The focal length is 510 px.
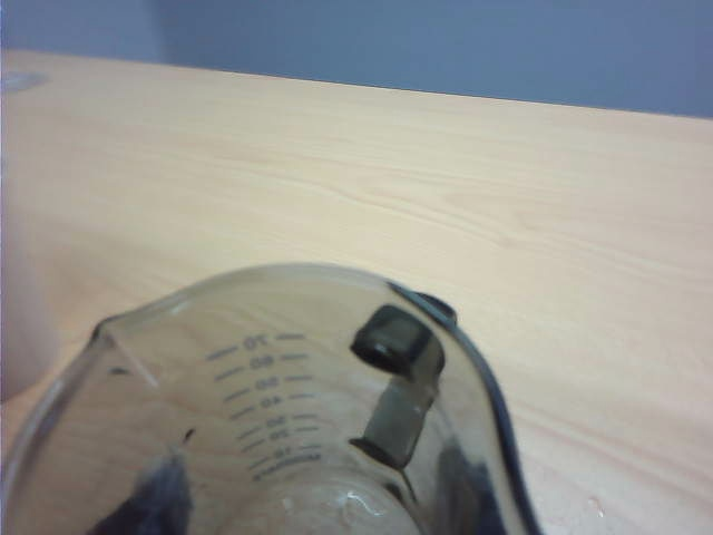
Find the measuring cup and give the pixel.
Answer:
[277, 424]

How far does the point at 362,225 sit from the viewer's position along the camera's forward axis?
0.323 m

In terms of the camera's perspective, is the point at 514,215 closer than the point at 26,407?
No

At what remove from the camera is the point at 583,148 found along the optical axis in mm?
389

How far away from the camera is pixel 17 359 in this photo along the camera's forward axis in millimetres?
220

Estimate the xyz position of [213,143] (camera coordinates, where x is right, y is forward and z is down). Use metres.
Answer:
(-0.133, 0.451, -0.109)

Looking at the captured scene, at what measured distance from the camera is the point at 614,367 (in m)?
0.216

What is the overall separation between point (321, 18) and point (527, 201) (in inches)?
13.10

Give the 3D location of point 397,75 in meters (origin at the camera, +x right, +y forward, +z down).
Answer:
(0.036, 0.529, -0.199)

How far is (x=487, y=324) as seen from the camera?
9.54 inches

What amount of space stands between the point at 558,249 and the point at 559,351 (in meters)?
0.081

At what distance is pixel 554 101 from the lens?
47.1 cm

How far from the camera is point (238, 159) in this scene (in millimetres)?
418

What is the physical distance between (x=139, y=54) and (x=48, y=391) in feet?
1.956

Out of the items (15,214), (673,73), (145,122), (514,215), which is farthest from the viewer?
(145,122)

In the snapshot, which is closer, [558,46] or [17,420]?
[17,420]

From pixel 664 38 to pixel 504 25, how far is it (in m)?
0.130

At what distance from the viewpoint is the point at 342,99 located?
1.705 ft
